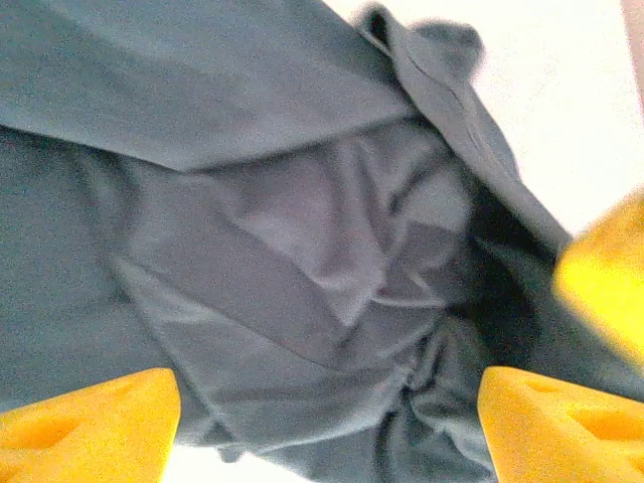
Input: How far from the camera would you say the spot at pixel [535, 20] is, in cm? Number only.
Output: 40.2
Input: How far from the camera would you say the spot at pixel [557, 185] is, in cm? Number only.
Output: 39.8
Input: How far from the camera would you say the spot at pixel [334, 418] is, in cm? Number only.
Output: 18.8
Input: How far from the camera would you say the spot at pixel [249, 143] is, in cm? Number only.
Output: 17.0
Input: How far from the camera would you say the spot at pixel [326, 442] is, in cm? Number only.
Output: 20.8
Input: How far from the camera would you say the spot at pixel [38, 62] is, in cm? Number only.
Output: 14.0
